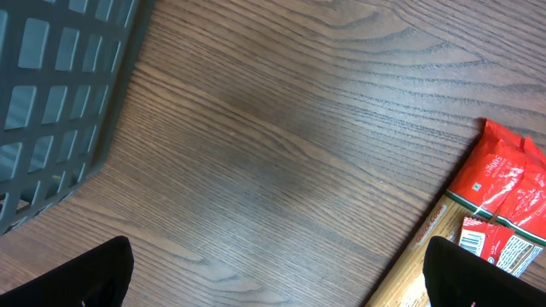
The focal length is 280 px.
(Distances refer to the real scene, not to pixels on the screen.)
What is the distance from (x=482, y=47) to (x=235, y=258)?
29.8 centimetres

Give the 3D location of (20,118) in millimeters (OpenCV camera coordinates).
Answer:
(-145, -20, 157)

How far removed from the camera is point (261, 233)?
283mm

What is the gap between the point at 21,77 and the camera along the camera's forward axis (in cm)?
14.3

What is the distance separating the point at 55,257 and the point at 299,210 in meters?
0.30

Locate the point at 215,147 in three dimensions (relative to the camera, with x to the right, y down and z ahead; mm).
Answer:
(-58, -6, 272)

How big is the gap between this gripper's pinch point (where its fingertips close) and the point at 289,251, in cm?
19.9

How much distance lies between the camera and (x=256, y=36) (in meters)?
0.25

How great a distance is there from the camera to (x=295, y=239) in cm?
27.9

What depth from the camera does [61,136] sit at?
0.20 m

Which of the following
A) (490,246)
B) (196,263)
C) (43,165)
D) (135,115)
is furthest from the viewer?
(196,263)

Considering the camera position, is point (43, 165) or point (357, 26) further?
point (357, 26)

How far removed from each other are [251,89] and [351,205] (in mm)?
144

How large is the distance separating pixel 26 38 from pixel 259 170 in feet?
0.61

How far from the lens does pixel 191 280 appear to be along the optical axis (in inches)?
12.05

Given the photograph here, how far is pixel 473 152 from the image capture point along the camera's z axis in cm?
23.2

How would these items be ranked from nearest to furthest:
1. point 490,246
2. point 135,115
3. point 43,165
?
1. point 43,165
2. point 490,246
3. point 135,115

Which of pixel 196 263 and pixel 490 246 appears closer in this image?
pixel 490 246

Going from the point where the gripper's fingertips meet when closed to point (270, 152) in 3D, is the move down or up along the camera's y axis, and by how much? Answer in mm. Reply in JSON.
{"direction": "up", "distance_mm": 36}

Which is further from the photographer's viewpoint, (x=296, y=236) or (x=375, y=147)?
(x=296, y=236)

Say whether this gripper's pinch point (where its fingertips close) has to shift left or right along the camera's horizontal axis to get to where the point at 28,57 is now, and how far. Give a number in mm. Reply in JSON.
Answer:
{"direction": "left", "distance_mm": 126}

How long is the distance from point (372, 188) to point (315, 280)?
112 millimetres

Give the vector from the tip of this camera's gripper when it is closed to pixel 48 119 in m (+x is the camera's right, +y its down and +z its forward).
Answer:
(-0.145, -0.056, 0.082)

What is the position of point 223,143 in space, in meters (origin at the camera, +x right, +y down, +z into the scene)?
(-0.049, -0.010, 0.270)

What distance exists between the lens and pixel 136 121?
27.8 cm

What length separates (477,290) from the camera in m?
0.07

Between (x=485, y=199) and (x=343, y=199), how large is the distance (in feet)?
0.37
